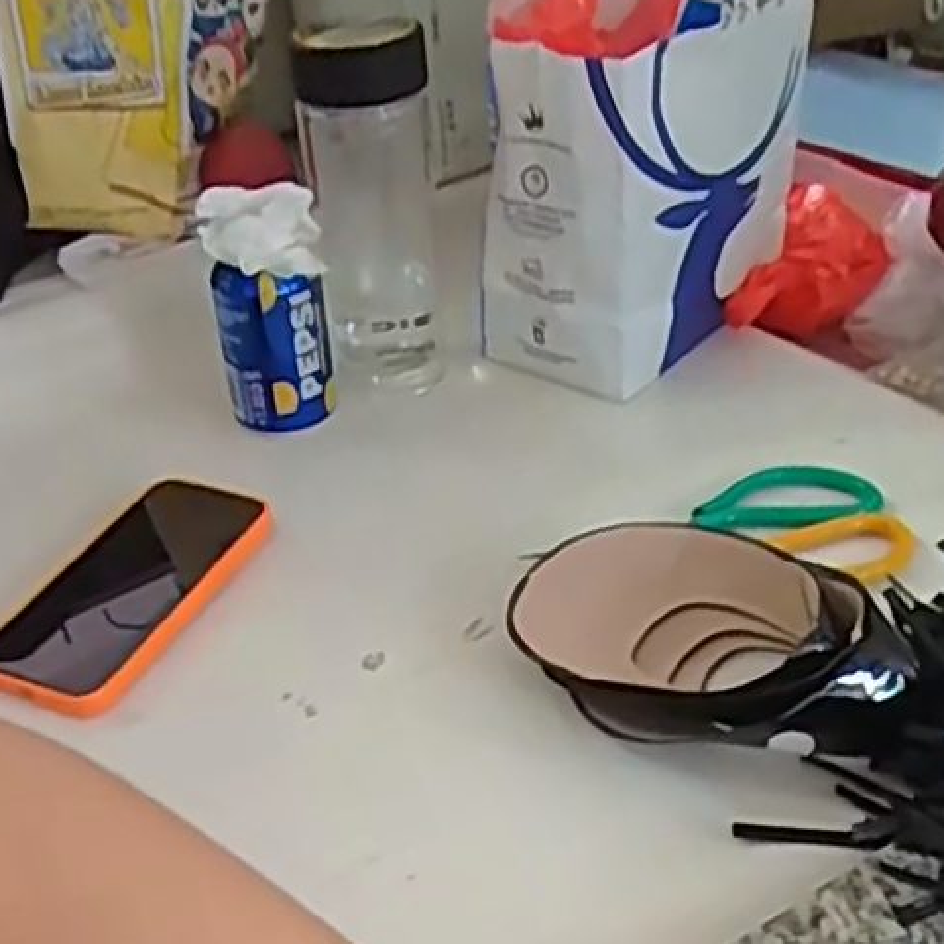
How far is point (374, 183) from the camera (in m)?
0.680
